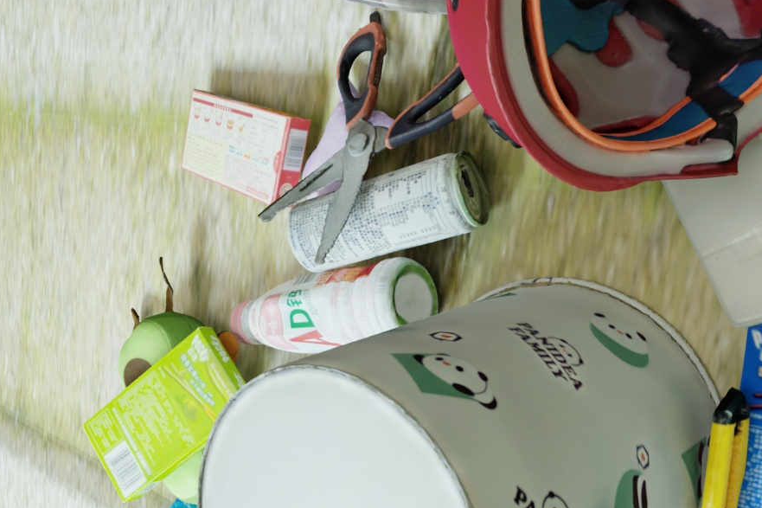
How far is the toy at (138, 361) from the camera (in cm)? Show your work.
Edges: (159, 258), (195, 502)
Physical size across the line of sight ≈ 24.1 cm
Size in pixels = sqrt((195 - 159)^2 + (502 - 258)^2) = 247 px
Focal length ≈ 790 px
Depth = focal length * physical size / size in pixels = 790 * 24.1 / 247 = 77.1 cm
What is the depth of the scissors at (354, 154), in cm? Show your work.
Edges: (462, 77), (314, 259)
Physical size across the line of sight ≈ 17.2 cm
Size in pixels = sqrt((462 - 314)^2 + (259 - 77)^2) = 235 px
Depth = focal length * physical size / size in pixels = 790 * 17.2 / 235 = 57.8 cm
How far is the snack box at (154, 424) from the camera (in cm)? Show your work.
Edges: (104, 467), (233, 359)
Physical size across the line of sight ≈ 15.0 cm
Size in pixels = sqrt((233 - 104)^2 + (467 - 359)^2) = 168 px
Depth = focal length * physical size / size in pixels = 790 * 15.0 / 168 = 70.5 cm
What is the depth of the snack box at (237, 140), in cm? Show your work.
Edges: (185, 134), (302, 165)
Physical size across the line of sight ≈ 10.9 cm
Size in pixels = sqrt((302 - 185)^2 + (165 - 134)^2) = 121 px
Depth = focal length * physical size / size in pixels = 790 * 10.9 / 121 = 71.2 cm
